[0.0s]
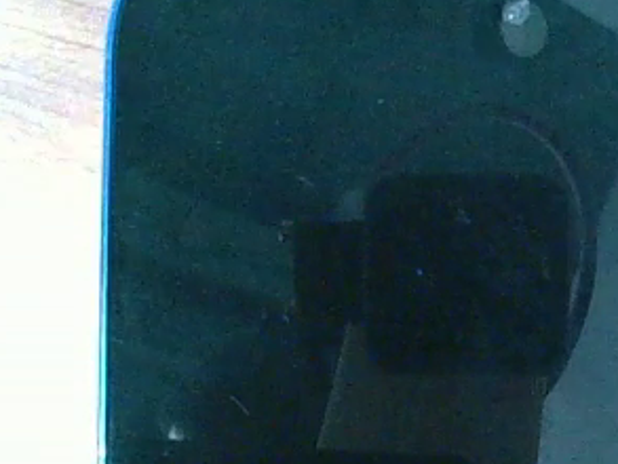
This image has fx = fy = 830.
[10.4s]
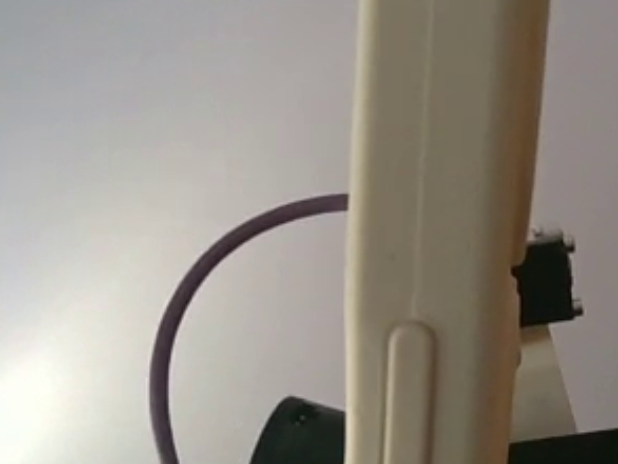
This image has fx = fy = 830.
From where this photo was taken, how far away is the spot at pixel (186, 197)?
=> 70.8 centimetres
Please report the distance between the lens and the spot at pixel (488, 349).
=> 6.4 centimetres
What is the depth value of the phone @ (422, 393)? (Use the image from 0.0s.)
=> 8.5 centimetres
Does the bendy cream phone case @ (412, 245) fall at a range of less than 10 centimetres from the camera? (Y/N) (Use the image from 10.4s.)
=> Y
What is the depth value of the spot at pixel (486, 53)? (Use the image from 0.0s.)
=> 8.7 centimetres
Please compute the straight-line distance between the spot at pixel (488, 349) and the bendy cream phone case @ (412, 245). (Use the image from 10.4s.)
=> 1.0 centimetres
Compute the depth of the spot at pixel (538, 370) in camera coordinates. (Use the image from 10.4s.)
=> 21.7 centimetres
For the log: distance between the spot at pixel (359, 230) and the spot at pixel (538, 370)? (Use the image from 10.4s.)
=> 16.7 centimetres
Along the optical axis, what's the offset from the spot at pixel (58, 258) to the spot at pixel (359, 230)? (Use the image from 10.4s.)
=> -68.4 centimetres
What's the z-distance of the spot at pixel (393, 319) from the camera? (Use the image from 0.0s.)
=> 8.7 centimetres
